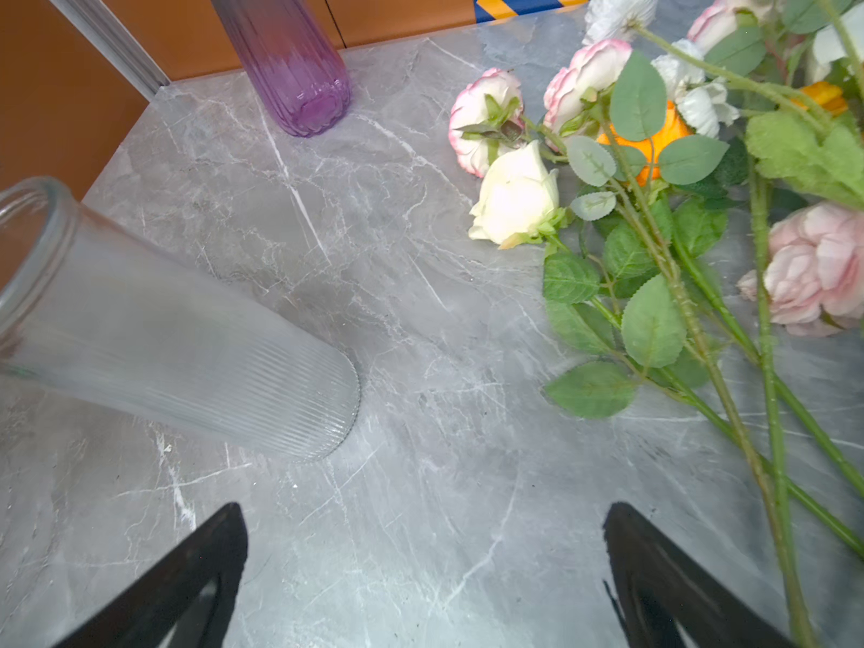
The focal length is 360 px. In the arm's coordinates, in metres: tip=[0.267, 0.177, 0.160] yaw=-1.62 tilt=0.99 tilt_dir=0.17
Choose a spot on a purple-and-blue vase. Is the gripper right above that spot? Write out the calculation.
Purple-and-blue vase: at (294, 68)
Spot straight below the gripper: (497, 518)
Error right in the picture: about -0.166 m
Error up in the picture: about 0.402 m
Picture right, in the arm's axes = (cos(yaw), sin(yaw)) = (cos(-1.62), sin(-1.62)) = (-0.049, -0.999)
Picture up, in the arm's axes = (-sin(yaw), cos(yaw)) = (0.999, -0.049)
Move = error right * picture right + error up * picture up = -0.166 * (-0.049, -0.999) + 0.402 * (0.999, -0.049) = (0.410, 0.146) m
Goal = tip + move = (0.267, 0.177) + (0.410, 0.146) = (0.677, 0.323) m
Distance to move = sqrt(0.410^2 + 0.146^2) = 0.435 m
Lined up (within 0.02 m)? 0.435 >= 0.02, so no
